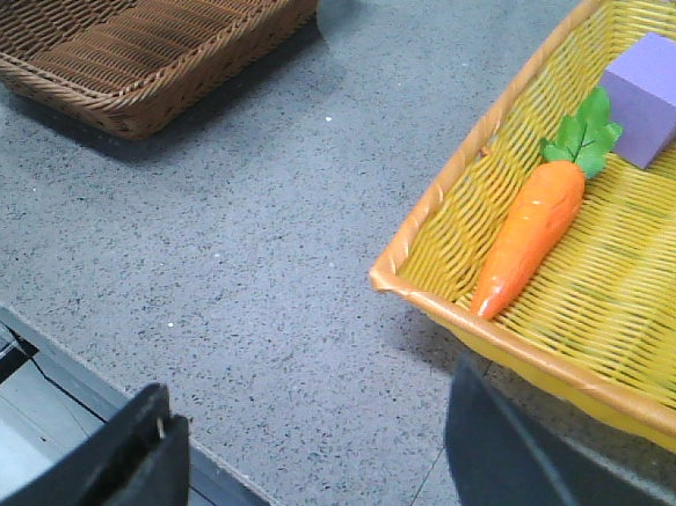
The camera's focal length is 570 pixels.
<question>Point to the purple block. It may not be in the frame, in which case answer "skip".</question>
<answer>(x=642, y=81)</answer>
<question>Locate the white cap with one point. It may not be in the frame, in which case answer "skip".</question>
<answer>skip</answer>
<question>Point to the carrot. It may not be in the frame, in which case answer "skip".</question>
<answer>(x=530, y=233)</answer>
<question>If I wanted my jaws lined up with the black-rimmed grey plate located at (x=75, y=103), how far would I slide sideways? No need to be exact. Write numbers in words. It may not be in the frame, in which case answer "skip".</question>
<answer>skip</answer>
